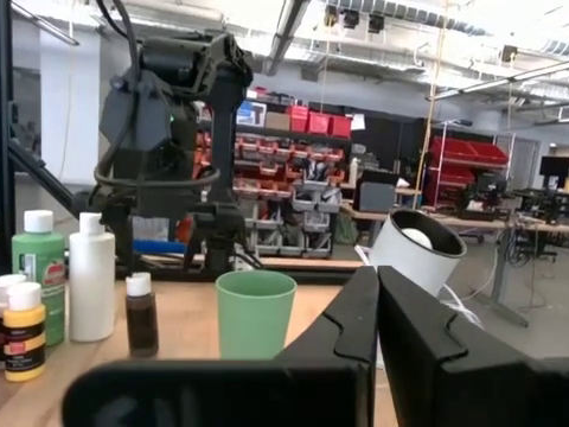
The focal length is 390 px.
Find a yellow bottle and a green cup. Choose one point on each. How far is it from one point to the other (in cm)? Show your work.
Yellow bottle: at (23, 314), depth ~ 39.3 cm
Green cup: at (253, 313), depth ~ 38.3 cm
Gap across the image ~ 23.9 cm
Depth gap = 39.3 - 38.3 = 1.0 cm
Total distance = sqrt(gap across the image**2 + depth gap**2) = sqrt(23.9**2 + 1.0**2) = 23.9 cm
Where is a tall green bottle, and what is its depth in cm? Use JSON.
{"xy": [39, 243], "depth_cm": 44.3}
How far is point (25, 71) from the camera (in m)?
3.743
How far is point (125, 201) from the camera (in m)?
0.427
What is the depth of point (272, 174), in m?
2.330
